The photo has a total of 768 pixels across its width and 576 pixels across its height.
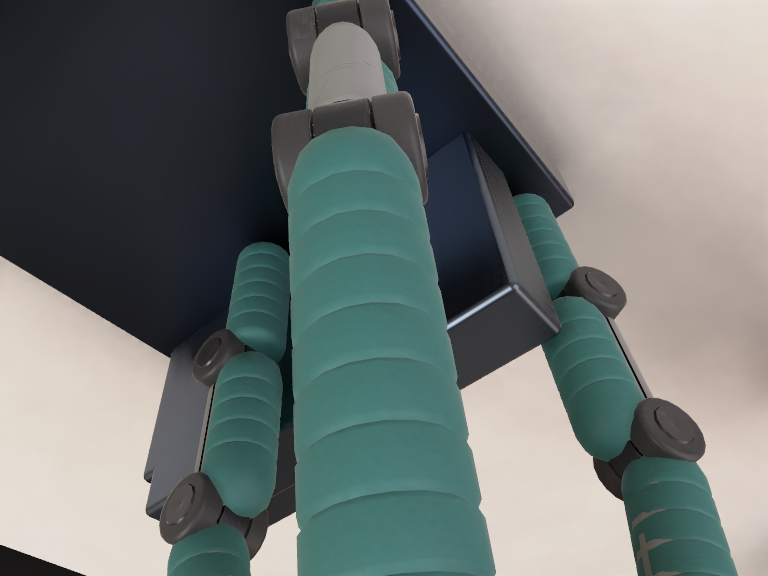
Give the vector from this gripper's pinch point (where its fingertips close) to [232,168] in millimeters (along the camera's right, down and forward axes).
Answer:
(-41, -10, 12)

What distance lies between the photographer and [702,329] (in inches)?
10.70

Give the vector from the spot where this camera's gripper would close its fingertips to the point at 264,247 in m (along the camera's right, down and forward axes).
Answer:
(-0.034, 0.012, 0.018)

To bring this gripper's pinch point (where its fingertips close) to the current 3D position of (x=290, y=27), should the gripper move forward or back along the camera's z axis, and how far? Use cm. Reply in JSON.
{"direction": "back", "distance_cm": 6.1}

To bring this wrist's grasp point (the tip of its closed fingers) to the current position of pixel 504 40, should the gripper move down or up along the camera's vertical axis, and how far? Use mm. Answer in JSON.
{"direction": "up", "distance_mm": 46}

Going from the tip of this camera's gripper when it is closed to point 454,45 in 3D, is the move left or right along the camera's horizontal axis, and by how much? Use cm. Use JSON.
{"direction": "right", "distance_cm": 1.9}

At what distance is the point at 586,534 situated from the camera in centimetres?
37.7

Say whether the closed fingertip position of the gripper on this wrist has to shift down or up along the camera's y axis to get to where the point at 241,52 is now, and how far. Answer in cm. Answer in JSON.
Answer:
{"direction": "up", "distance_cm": 3.4}

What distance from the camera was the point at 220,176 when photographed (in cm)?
18.7

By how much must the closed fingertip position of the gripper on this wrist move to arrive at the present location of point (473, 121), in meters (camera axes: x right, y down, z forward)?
(0.025, -0.022, 0.007)

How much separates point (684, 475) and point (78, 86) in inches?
6.40

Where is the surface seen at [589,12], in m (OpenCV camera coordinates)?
(0.056, -0.076, 0.184)

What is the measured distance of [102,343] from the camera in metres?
0.254

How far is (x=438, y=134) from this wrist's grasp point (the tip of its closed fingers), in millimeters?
26

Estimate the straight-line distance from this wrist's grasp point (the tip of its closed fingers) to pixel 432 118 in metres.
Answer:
0.026

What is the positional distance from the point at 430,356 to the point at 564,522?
34.3 centimetres

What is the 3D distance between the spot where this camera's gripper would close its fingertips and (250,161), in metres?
0.039

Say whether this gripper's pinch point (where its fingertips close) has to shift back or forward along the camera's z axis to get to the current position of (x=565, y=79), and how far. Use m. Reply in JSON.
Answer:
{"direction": "forward", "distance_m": 0.022}

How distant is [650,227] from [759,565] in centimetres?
30.1

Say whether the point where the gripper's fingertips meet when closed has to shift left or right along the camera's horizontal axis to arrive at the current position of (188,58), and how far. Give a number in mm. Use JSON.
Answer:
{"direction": "left", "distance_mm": 48}
